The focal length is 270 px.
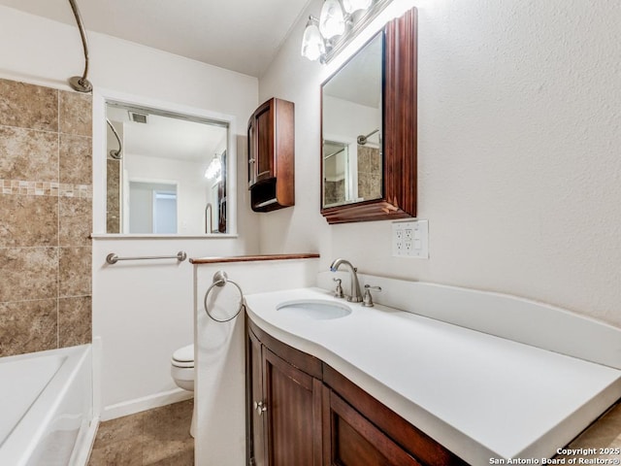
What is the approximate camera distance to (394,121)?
3.19 ft

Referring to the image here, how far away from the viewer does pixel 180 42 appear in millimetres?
1841

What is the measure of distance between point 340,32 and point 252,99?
1240 mm

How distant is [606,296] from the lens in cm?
55

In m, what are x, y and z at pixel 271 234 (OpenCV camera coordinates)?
(-0.30, 0.01, 2.09)

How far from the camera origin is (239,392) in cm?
125

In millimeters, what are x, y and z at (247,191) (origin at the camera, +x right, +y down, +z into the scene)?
(-521, -343, 2254)

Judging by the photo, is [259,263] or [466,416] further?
[259,263]

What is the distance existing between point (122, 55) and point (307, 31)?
4.35ft

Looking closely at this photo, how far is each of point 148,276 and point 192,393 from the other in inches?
35.1

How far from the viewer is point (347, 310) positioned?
42.1 inches

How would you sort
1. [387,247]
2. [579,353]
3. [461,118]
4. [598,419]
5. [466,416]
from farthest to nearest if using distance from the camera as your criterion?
[387,247] > [461,118] > [579,353] > [598,419] > [466,416]

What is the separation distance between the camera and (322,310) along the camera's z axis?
121cm

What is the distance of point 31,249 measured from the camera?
1.56 metres

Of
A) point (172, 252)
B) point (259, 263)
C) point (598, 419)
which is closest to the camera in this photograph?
point (598, 419)

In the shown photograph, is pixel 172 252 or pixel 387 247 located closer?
pixel 387 247

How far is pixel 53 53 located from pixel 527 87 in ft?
7.91

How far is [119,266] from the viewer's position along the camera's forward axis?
1.76 metres

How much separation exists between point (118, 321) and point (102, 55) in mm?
1727

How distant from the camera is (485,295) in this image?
738 millimetres

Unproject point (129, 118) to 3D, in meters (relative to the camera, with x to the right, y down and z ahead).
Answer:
(-1.28, -0.80, 1.91)

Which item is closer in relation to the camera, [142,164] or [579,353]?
[579,353]

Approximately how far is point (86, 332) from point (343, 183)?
1794 millimetres
